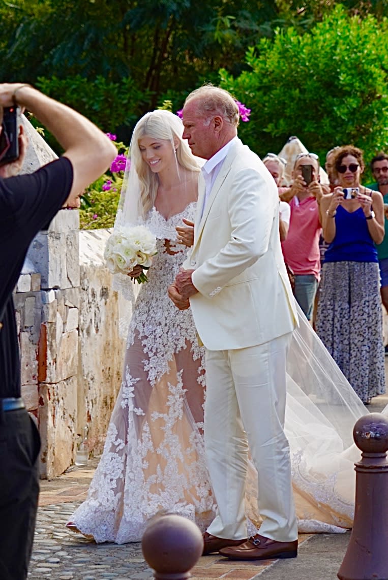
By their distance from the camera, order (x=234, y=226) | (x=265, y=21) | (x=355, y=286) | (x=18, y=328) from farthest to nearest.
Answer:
(x=265, y=21), (x=355, y=286), (x=18, y=328), (x=234, y=226)

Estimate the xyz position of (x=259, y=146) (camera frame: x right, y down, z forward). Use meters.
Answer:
(0.95, -2.07, 15.10)

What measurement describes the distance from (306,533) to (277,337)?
1.11m

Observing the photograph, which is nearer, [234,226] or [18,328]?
[234,226]

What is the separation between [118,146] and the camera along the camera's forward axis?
10633mm

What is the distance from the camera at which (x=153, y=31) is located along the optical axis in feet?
58.5

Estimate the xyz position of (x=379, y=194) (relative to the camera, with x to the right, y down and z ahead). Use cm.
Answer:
(152, -78, 857)

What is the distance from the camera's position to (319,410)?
5.52 meters

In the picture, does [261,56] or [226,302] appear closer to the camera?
[226,302]

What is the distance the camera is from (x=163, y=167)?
17.9ft

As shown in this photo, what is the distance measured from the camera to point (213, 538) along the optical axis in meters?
4.81

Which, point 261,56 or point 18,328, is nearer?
point 18,328

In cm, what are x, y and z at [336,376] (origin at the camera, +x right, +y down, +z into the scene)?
(75, 45, 549)

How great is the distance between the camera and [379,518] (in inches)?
155

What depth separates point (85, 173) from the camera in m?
2.64

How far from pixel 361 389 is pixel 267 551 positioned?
4125 millimetres

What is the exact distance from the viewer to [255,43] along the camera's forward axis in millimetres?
17062

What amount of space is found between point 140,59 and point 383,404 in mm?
11005

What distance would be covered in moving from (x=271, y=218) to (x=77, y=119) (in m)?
2.13

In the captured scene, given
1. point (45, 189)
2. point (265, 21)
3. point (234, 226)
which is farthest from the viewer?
point (265, 21)

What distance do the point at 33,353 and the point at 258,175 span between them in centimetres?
242

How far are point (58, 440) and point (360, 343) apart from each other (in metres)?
3.11

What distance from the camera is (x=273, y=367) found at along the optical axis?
15.4ft
